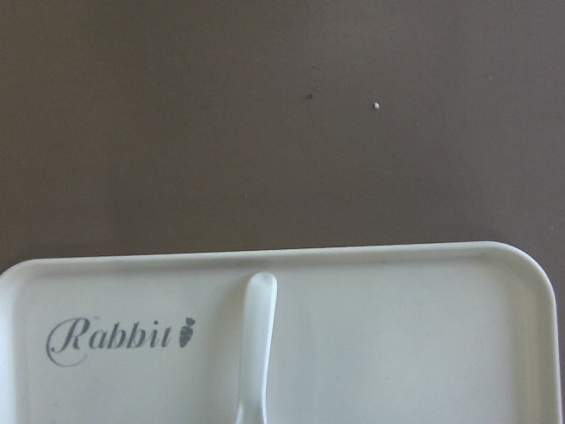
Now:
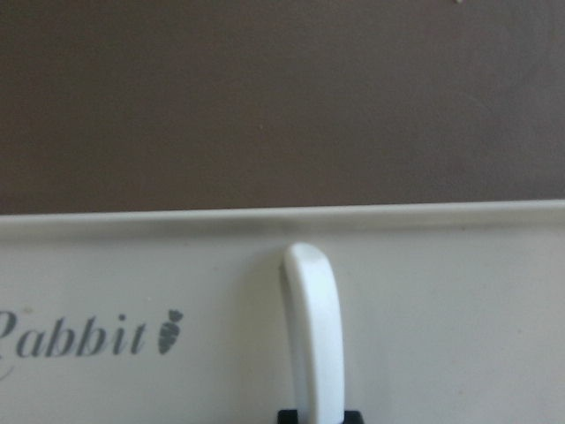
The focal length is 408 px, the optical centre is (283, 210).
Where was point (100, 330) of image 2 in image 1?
[142, 331]
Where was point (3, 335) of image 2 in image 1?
[80, 333]
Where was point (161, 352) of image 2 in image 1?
[181, 345]
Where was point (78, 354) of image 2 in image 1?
[128, 347]
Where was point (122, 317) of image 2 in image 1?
[156, 322]
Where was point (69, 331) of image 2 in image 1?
[122, 331]
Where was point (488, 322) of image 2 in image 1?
[405, 329]
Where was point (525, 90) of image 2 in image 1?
[427, 166]
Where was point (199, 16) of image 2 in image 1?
[205, 125]
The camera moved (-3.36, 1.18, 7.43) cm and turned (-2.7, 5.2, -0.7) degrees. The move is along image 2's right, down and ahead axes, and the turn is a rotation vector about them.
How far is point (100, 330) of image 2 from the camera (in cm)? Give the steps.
Same point in image 1: (142, 331)
Lens distortion: small
With the camera's turn undone = (142, 331) rotated by (2.7, -5.2, 0.7) degrees = (100, 312)
Parallax in y = 312 - 330 = -18 px
Pixels from centre = 312 - 210 = 102 px
Depth = (focal length * move down - pixels from centre * move ahead) / parallax = (408 * 1.18 - 102 * 7.43) / (-18) = (481.44 - 757.86) / (-18) = -276.42 / (-18) = 15.4 cm
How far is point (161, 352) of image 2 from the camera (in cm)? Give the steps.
Same point in image 1: (181, 345)
Lens distortion: small
With the camera's turn undone = (181, 345) rotated by (2.7, -5.2, 0.7) degrees = (141, 326)
Parallax in y = 326 - 352 = -26 px
Pixels from centre = 326 - 210 = 116 px
Depth = (focal length * move down - pixels from centre * move ahead) / parallax = (408 * 1.18 - 116 * 7.43) / (-26) = (481.44 - 861.88) / (-26) = -380.44 / (-26) = 14.6 cm
